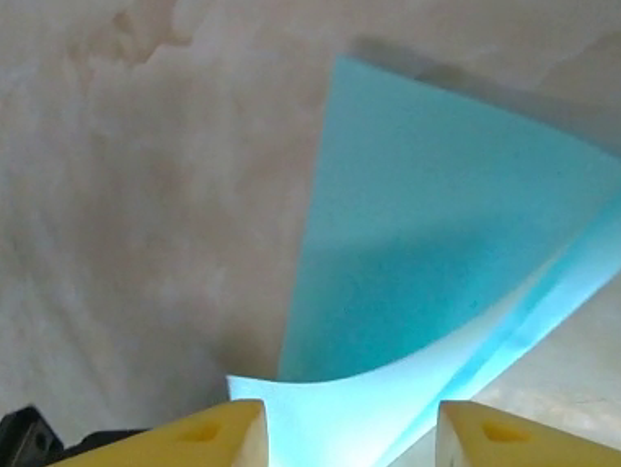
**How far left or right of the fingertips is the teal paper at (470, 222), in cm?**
2.8 centimeters to the right

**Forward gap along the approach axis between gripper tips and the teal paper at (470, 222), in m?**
0.062 meters

